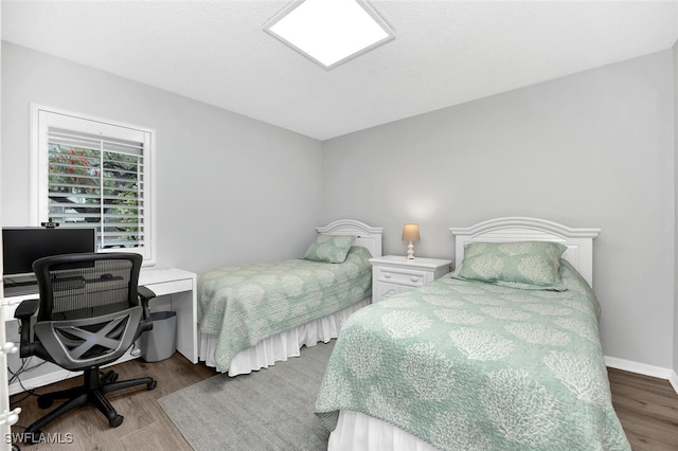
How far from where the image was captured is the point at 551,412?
98cm

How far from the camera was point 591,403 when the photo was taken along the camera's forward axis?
969 mm

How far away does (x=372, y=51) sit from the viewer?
2242 millimetres

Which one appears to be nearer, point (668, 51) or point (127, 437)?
point (127, 437)

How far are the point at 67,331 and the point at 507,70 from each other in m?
3.58

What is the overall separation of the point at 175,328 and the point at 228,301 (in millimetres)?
867

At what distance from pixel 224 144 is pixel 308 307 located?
2.02 m

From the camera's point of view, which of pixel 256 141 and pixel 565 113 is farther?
pixel 256 141

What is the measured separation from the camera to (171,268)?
9.39 feet

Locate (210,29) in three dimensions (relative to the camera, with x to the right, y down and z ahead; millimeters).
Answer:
(-859, -1311, 1993)

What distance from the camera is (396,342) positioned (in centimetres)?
135

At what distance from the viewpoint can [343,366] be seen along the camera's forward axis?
1485 millimetres

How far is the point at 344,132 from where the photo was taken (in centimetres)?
417

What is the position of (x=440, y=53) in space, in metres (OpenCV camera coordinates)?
(0.77, -1.30, 2.26)

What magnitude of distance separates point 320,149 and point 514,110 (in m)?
2.57

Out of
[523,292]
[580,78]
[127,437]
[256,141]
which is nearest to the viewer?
[127,437]

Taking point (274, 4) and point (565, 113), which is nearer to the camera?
point (274, 4)

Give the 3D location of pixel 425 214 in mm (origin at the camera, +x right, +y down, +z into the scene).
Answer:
(1003, -129, 3471)

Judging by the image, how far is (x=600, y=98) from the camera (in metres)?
2.47

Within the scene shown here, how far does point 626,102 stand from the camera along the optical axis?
2.38 metres

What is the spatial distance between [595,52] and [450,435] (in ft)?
9.26

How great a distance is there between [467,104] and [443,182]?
2.77 ft

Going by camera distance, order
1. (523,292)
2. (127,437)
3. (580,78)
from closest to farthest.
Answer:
(127,437), (523,292), (580,78)
